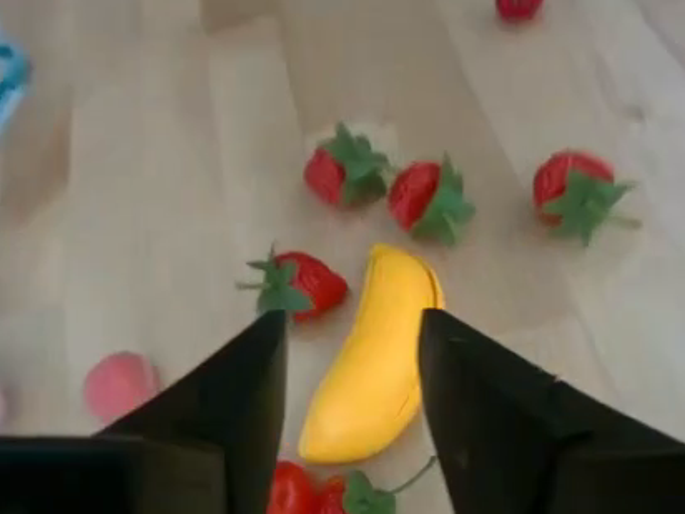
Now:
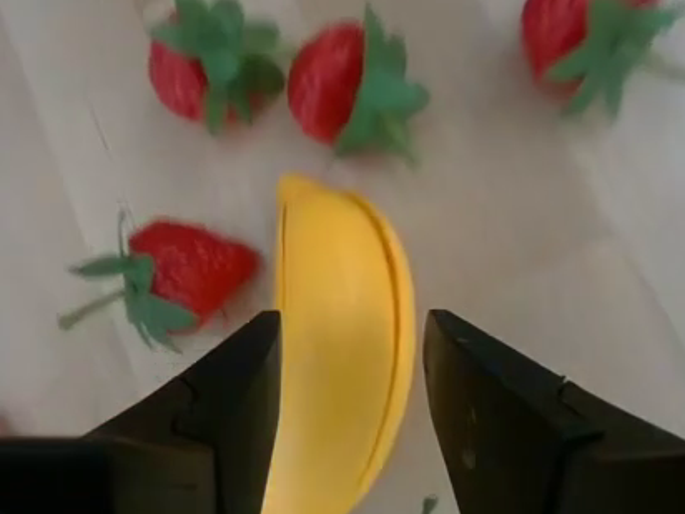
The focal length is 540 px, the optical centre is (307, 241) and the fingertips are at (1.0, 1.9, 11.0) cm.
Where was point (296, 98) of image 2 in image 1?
[395, 197]
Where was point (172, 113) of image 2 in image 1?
[311, 196]
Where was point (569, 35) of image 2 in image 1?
[556, 190]
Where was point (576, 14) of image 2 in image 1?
[561, 179]
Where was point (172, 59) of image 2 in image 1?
[328, 160]
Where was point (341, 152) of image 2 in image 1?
[413, 237]
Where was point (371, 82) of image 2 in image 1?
[441, 196]
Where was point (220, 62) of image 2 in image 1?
[355, 168]
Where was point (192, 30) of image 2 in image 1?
[343, 148]
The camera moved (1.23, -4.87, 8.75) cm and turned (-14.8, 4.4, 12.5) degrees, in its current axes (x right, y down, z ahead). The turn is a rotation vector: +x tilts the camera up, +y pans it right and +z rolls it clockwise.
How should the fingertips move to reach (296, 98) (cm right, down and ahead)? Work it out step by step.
Same point in image 1: (395, 197)
Lens distortion: small
With the camera's turn undone = (395, 197) rotated by (14.8, -4.4, -12.5) degrees = (329, 37)
Disparity in y = 37 − 98 = -61 px
Pixels from centre = 37 − 241 = -204 px
Depth = (focal length × move down − pixels from centre × move ahead) / disparity = (540 × (-4.87) − (-204) × 8.75) / (-61) = (-2629.8 − (-1785)) / (-61) = -844.8 / (-61) = 13.8 cm
Right of the camera = (x − centre x) × depth / focal length = (296 − 307) × 13.8 / 540 = -0.3 cm
Down from the camera = (y − centre y) × depth / focal length = (98 − 241) × 13.8 / 540 = -3.7 cm
Offset = (right, down, depth) − fingertips = (-0.3, -3.7, 13.8) − (1.0, 1.9, 11.0) = (-1.3, -5.6, 2.8) cm
Between the fingers? no
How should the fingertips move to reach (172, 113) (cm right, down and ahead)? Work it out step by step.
Same point in image 1: (311, 196)
Lens distortion: small
With the camera's turn undone = (311, 196) rotated by (14.8, -4.4, -12.5) degrees = (242, 55)
Disparity in x = 242 − 172 = 70 px
Pixels from centre = 242 − 307 = -65 px
Depth = (focal length × move right − pixels from centre × move ahead) / disparity = (540 × 1.23 − (-65) × 8.75) / 70 = (664.2 − (-568.75)) / 70 = 1232.95 / 70 = 17.6 cm
Right of the camera = (x − centre x) × depth / focal length = (172 − 307) × 17.6 / 540 = -4.4 cm
Down from the camera = (y − centre y) × depth / focal length = (113 − 241) × 17.6 / 540 = -4.2 cm
Offset = (right, down, depth) − fingertips = (-4.4, -4.2, 17.6) − (1.0, 1.9, 11.0) = (-5.4, -6.1, 6.6) cm
Between the fingers? no
